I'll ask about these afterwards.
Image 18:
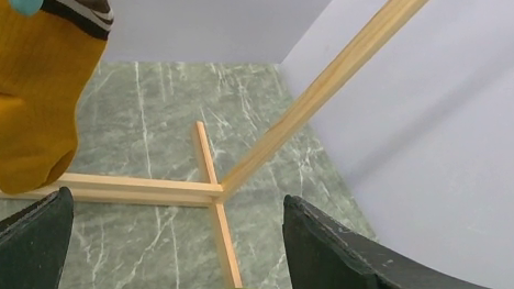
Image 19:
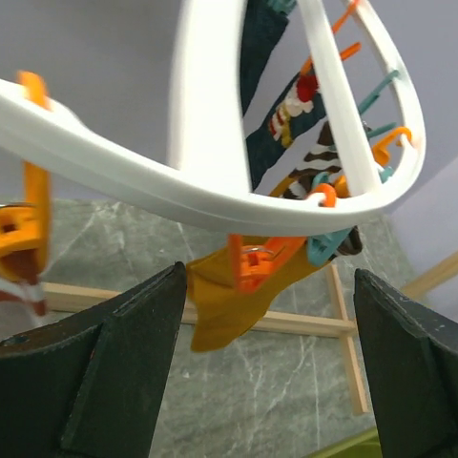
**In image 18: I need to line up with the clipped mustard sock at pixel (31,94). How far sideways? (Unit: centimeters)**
12.0 centimeters left

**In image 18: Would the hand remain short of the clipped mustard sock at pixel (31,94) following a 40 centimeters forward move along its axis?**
no

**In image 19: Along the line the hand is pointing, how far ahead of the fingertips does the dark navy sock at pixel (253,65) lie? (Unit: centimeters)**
approx. 25.3 centimeters

